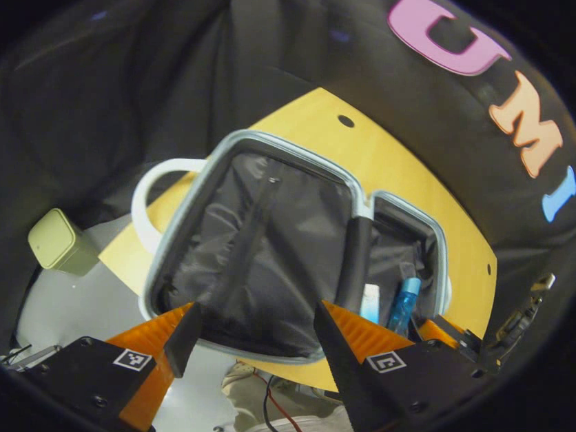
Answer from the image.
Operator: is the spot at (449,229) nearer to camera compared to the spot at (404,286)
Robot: Nope.
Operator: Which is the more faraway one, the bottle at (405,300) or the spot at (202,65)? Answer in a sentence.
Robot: Ranking the bottle at (405,300) and the spot at (202,65) by depth, the farther comes out as the spot at (202,65).
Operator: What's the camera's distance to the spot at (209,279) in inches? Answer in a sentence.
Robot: The image puts the spot at (209,279) at a depth of 8.8 inches.
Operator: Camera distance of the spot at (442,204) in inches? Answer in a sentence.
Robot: The spot at (442,204) has a depth from the camera of 23.0 inches.
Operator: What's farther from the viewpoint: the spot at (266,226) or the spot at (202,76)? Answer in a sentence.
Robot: Depth comparison of the spot at (266,226) and the spot at (202,76): the farther is the spot at (202,76).
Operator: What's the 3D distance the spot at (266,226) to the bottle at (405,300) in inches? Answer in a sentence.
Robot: Taking depth into account, the spot at (266,226) and the bottle at (405,300) are 11.5 inches apart.
